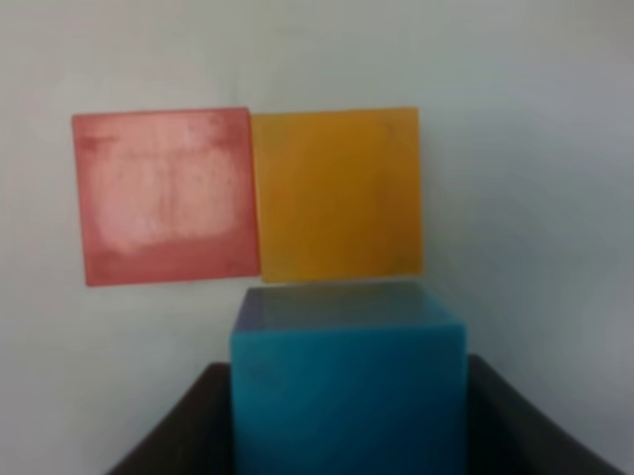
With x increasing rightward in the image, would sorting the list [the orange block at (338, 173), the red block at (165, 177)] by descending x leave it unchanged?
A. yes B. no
A
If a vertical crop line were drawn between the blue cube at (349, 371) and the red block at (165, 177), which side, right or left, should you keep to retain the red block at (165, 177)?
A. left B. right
A
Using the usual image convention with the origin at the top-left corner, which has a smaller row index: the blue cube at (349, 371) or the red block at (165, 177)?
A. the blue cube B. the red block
B
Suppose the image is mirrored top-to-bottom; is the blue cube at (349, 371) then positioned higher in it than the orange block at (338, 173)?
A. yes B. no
A
